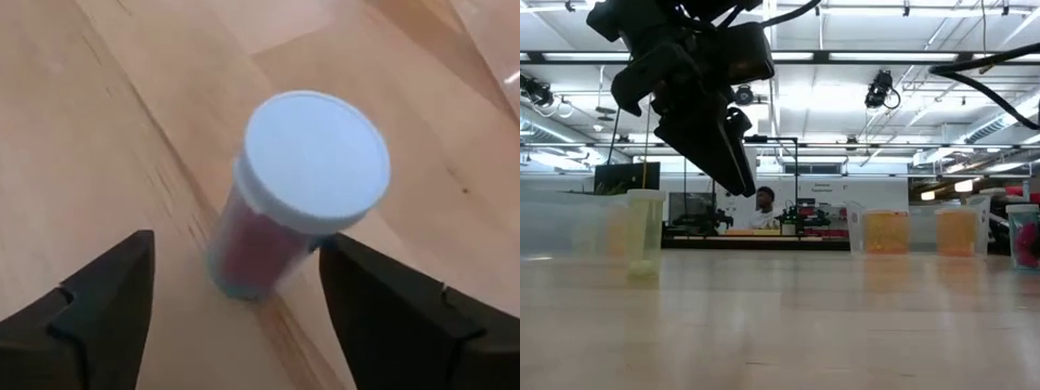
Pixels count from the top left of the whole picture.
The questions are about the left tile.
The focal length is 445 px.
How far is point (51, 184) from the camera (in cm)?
13.9
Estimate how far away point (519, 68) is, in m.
0.185
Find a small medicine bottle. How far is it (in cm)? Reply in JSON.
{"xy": [312, 173], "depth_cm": 7.5}
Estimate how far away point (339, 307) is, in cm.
9.6
